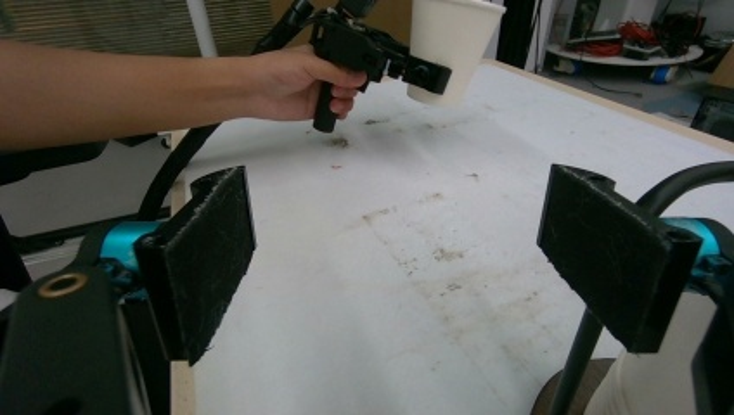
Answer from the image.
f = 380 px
Which would the camera see as farther away: the surface at (329, 139) or the surface at (239, 360)?
The surface at (329, 139)
What depth would a depth sensor at the camera report for the surface at (393, 97)?
About 0.546 m
How far is the surface at (620, 268) from me, looking through this camera?
About 0.076 m
Is the surface at (695, 21) less than 4 m away from where the picture was taken?
Yep
